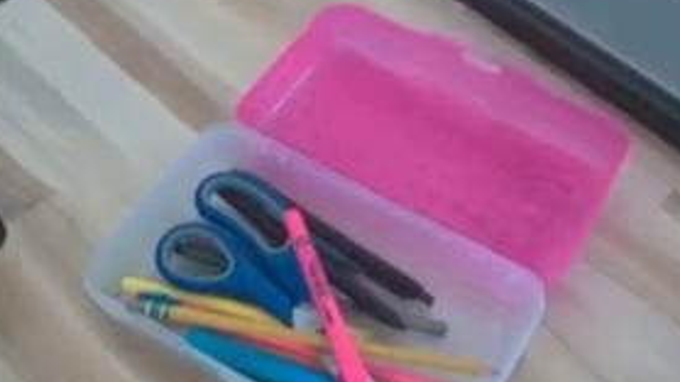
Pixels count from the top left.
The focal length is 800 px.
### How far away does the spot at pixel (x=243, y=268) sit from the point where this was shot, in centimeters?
Depth: 42.6 centimeters.

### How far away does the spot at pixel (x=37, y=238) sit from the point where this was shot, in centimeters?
Depth: 46.0 centimeters.

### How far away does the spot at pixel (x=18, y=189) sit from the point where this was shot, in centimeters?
Depth: 48.1 centimeters.

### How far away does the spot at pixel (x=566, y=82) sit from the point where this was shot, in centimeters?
Depth: 56.5 centimeters.

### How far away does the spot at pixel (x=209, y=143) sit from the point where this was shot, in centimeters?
Depth: 46.3 centimeters.

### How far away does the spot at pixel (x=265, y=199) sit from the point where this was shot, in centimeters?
Depth: 44.8 centimeters.

